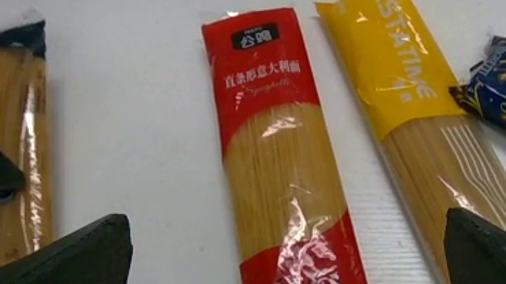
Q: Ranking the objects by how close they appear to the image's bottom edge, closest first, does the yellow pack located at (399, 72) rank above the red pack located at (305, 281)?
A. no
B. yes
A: A.
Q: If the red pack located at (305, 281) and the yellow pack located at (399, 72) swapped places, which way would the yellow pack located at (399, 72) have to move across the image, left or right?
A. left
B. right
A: A.
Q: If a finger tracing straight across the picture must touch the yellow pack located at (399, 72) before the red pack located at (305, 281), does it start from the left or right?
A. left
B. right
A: B.
